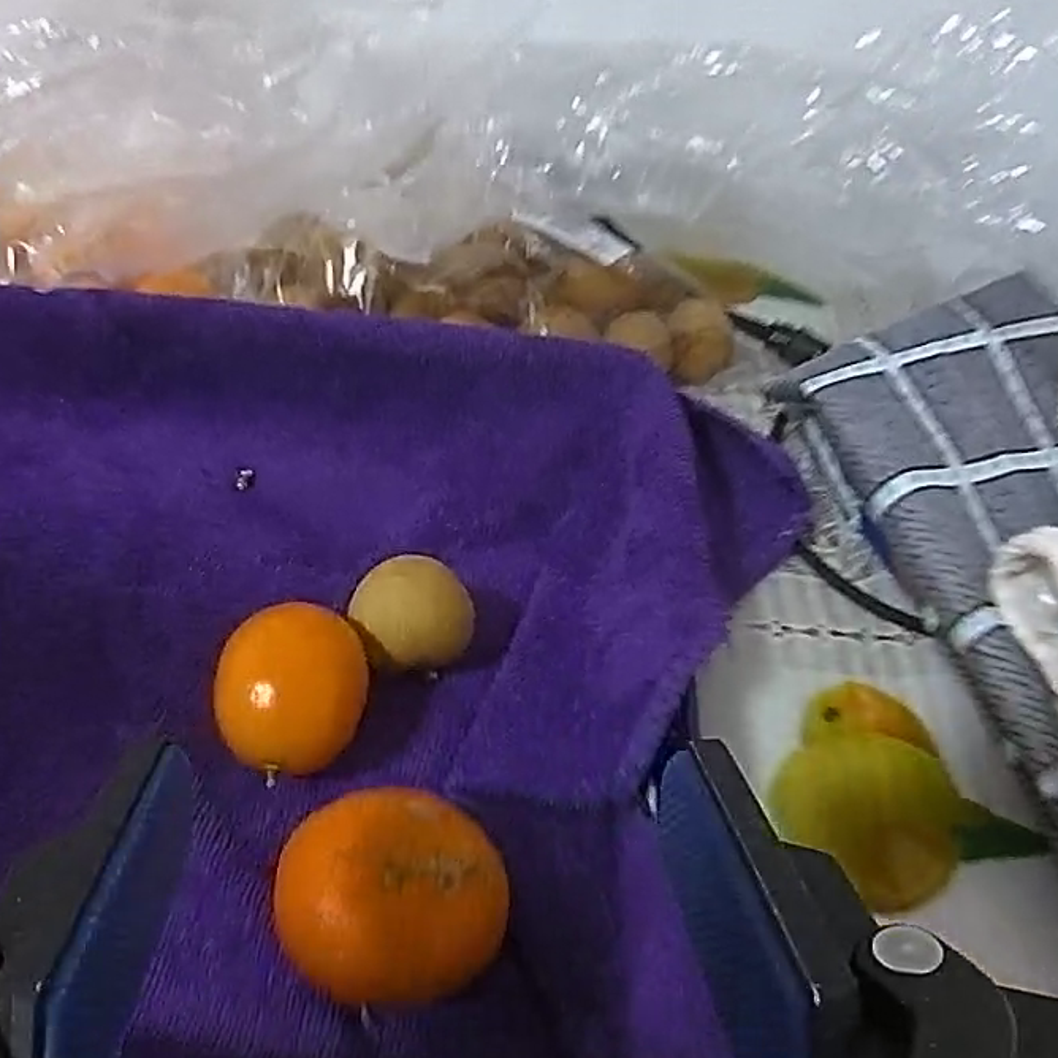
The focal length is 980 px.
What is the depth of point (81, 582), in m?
0.234
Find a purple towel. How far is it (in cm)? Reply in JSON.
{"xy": [32, 540], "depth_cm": 24.2}
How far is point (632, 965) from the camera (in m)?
0.153
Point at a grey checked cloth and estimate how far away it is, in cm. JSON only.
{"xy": [922, 434], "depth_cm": 24.1}
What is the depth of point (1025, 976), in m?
0.169
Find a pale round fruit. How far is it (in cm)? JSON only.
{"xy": [411, 605], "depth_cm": 20.8}
